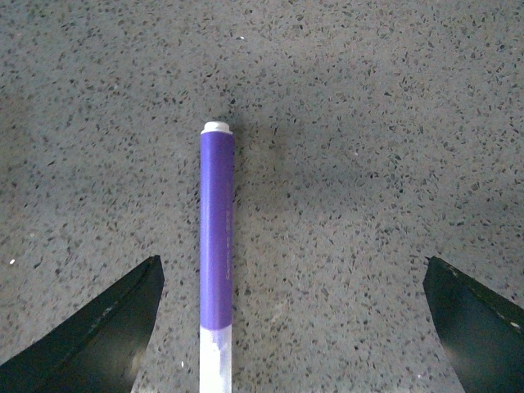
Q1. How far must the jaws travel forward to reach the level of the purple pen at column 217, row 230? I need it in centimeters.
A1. 4.7 cm

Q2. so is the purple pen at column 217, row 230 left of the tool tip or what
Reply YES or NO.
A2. YES

